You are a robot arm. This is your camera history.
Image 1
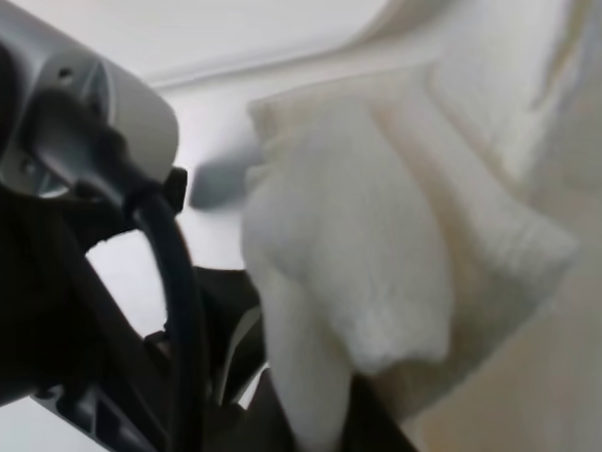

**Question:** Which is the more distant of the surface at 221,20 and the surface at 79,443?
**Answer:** The surface at 79,443

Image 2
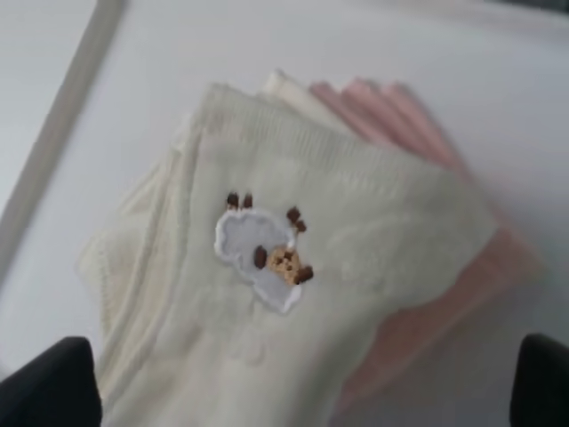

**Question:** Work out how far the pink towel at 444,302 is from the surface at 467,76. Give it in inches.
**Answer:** Around 3.9 inches

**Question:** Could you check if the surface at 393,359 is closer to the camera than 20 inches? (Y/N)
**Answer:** Y

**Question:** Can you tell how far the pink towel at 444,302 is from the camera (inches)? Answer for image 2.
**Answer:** Around 8.9 inches

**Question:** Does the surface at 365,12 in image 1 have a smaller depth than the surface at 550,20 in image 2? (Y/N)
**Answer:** Y

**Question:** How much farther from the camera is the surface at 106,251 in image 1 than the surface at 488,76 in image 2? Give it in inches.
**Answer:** 2.7 inches

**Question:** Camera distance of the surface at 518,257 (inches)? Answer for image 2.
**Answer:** Around 8.7 inches

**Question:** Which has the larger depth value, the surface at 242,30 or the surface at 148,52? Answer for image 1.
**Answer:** The surface at 148,52

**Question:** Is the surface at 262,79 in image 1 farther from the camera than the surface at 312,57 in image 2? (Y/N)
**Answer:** N

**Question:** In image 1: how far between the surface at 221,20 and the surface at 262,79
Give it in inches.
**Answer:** Around 1.1 inches

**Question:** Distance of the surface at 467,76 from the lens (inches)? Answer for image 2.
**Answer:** Around 9.5 inches

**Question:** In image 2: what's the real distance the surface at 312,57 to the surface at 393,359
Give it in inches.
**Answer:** Around 5.8 inches

